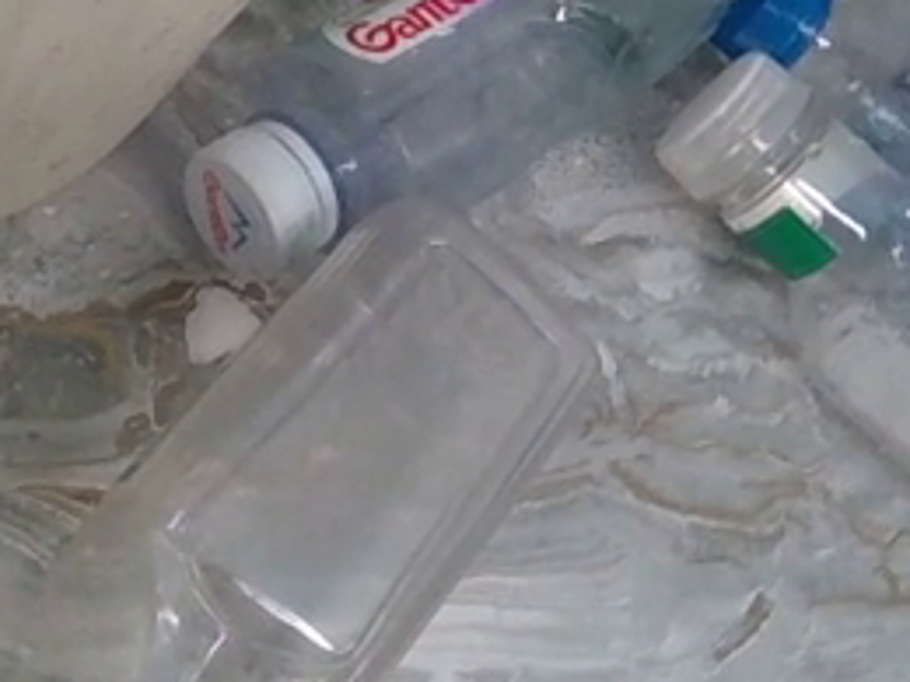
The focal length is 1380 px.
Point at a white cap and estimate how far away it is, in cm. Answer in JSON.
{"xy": [257, 187], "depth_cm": 28.5}
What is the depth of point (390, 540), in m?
0.242
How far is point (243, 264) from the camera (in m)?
0.301
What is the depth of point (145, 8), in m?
0.216
